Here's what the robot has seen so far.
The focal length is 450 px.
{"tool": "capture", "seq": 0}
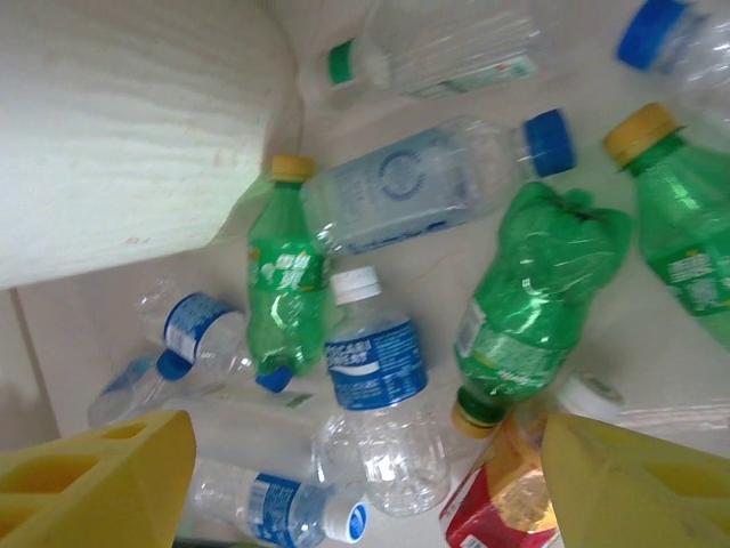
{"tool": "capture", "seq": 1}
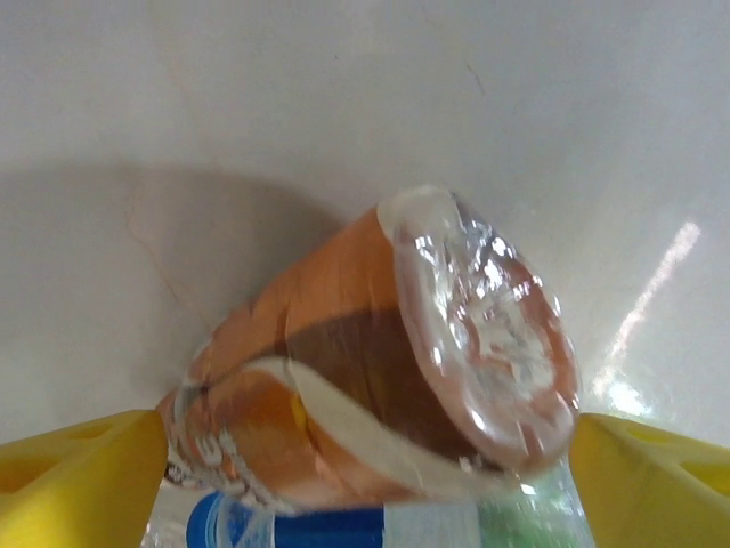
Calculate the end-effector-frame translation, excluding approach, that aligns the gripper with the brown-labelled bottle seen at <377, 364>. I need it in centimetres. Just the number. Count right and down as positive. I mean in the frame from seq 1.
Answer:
[0.1, -2.6]
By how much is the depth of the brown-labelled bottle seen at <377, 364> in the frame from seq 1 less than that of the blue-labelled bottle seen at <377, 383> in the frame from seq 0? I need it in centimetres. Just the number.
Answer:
20.5
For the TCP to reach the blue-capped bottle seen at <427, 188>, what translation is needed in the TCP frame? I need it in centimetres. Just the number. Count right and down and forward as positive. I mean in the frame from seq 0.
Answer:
[3.3, -0.4, 17.2]
